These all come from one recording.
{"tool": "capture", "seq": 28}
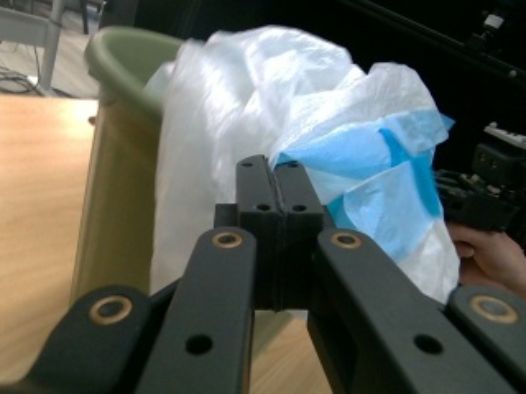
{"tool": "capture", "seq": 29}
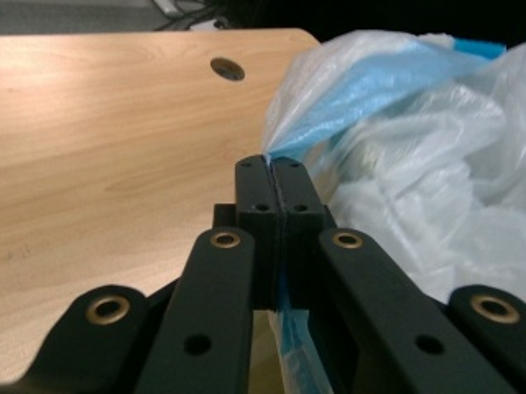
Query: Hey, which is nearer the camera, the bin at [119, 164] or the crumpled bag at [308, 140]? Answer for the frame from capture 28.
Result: the crumpled bag
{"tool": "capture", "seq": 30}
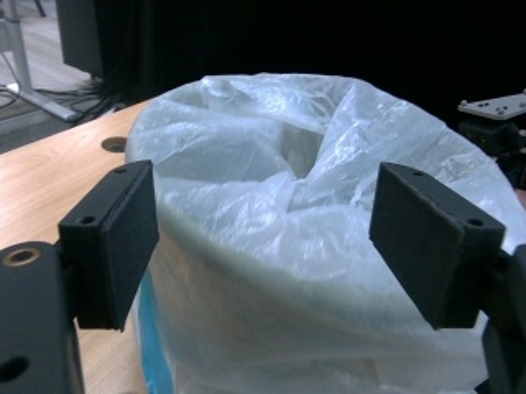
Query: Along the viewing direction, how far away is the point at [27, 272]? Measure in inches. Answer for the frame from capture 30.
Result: about 2.5 inches
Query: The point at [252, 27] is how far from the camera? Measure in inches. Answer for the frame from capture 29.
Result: about 65.2 inches
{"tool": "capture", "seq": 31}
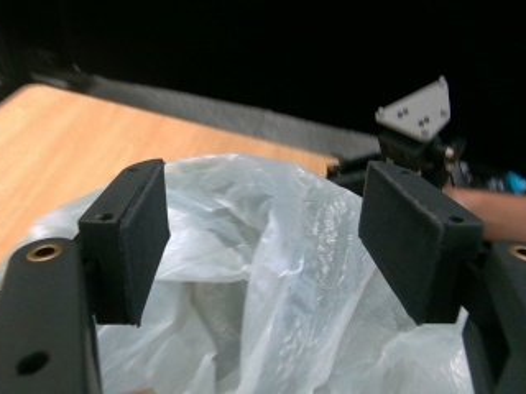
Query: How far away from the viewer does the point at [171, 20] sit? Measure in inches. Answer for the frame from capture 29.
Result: about 66.8 inches
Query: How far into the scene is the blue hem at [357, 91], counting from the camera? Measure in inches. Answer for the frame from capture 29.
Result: about 6.2 inches
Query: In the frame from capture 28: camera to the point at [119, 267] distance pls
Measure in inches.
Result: about 7.9 inches
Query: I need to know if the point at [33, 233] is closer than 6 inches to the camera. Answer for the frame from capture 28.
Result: no
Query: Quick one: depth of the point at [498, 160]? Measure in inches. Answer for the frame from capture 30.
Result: about 14.8 inches
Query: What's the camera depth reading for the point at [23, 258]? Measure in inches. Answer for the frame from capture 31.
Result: about 2.7 inches
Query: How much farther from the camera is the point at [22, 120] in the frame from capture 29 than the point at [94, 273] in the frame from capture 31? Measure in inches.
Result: 8.6 inches
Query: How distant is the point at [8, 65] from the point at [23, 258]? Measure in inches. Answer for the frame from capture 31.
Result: about 66.9 inches
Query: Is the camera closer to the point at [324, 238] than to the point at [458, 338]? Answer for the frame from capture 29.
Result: no
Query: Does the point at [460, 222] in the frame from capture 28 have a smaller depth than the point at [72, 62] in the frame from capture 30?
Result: yes
